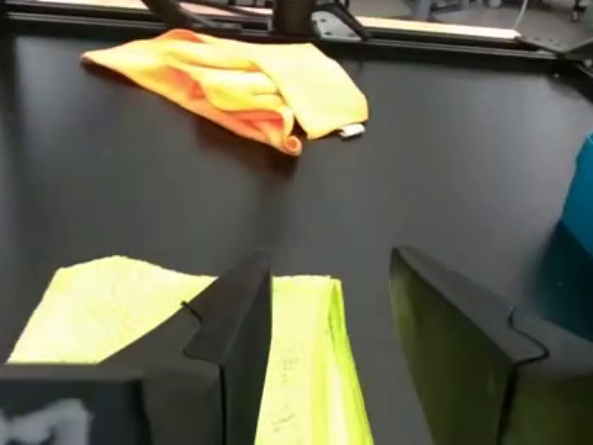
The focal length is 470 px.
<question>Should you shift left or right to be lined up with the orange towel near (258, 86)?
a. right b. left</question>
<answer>b</answer>
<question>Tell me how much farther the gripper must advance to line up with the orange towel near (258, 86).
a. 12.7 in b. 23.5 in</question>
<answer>a</answer>
